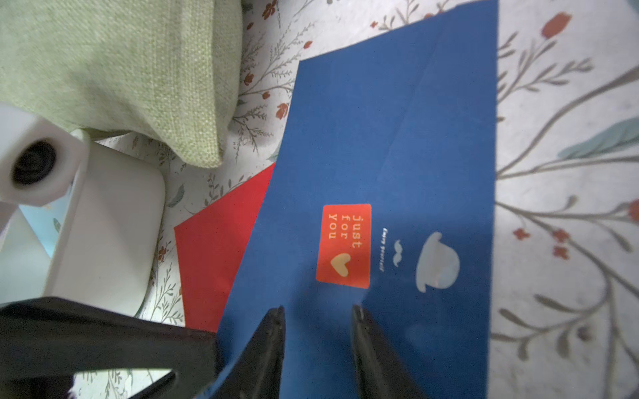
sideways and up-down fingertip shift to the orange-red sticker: 1.3 centimetres to the right and 2.0 centimetres up
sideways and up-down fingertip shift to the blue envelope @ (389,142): 3.5 centimetres to the right and 6.0 centimetres up
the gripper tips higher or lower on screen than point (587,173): lower
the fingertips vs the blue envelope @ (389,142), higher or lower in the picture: lower
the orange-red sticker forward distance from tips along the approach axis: 2.8 centimetres
